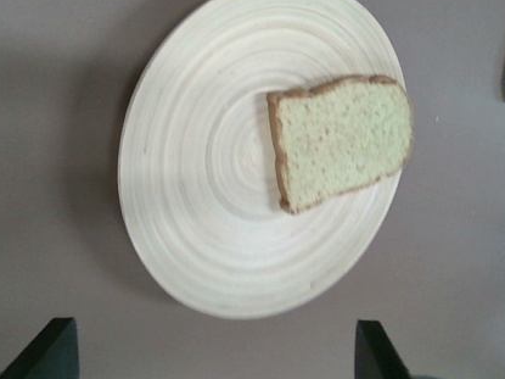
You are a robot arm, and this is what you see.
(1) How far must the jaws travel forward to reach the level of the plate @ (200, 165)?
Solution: about 24.9 cm
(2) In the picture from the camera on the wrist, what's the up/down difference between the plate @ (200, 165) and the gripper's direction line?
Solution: 4.5 cm up
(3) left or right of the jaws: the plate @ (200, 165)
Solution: left
